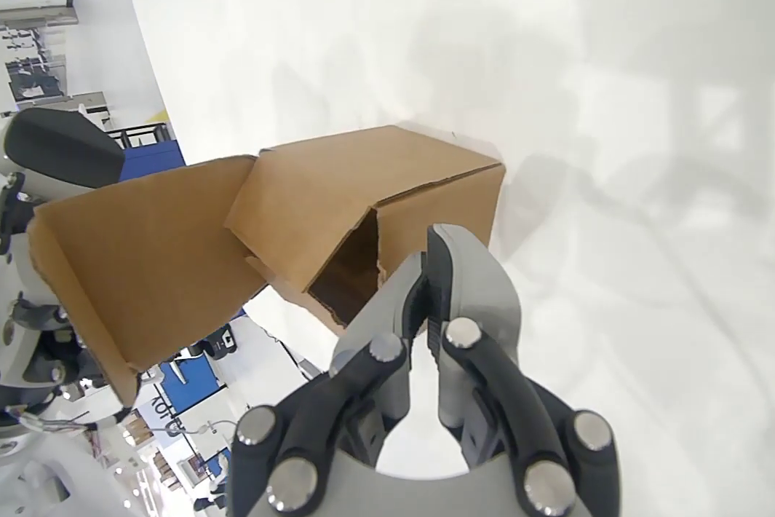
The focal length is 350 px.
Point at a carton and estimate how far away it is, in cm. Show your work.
Position in the image: (148, 263)
Edges: (68, 311), (497, 161)
Size in the image = √((497 - 68)² + (311 - 161)²) = 454 px
Actual size ≈ 18.6 cm
Distance from the camera = focal length · actual size / size in the image = 350 · 18.6 / 454 = 14.3 cm
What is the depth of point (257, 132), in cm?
32.4
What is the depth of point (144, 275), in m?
0.14
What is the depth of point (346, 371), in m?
0.08
